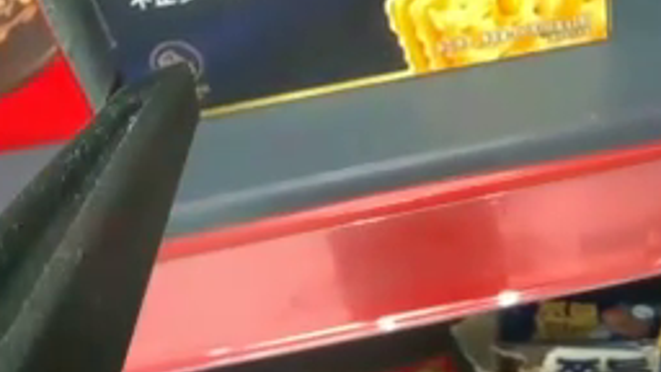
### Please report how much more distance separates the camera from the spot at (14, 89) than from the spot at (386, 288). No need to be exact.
About 38 millimeters.

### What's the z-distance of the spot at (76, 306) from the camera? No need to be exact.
About 90 millimeters.

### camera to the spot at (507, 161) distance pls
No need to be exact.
About 241 millimeters.

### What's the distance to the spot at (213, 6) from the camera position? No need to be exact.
About 258 millimeters.

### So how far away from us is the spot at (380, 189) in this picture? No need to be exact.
About 246 millimeters.

